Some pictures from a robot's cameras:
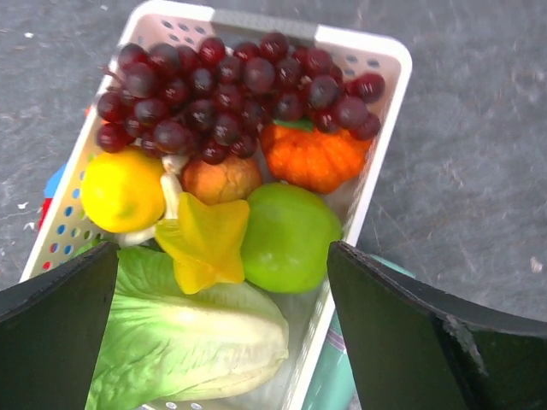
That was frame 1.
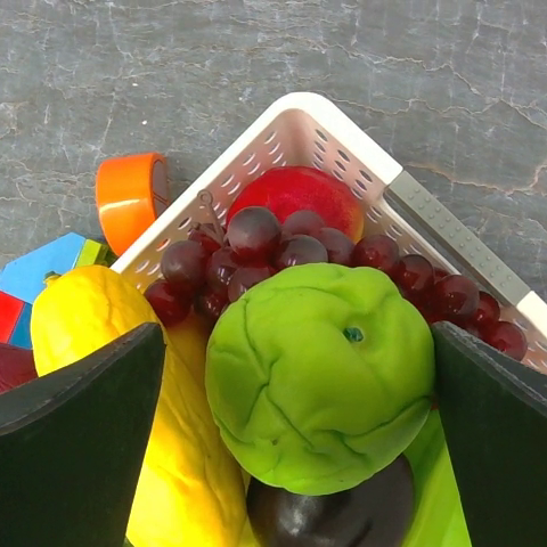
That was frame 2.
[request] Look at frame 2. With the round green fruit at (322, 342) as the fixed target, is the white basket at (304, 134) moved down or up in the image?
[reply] down
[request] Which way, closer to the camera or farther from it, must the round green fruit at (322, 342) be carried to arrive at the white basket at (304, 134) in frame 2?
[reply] farther
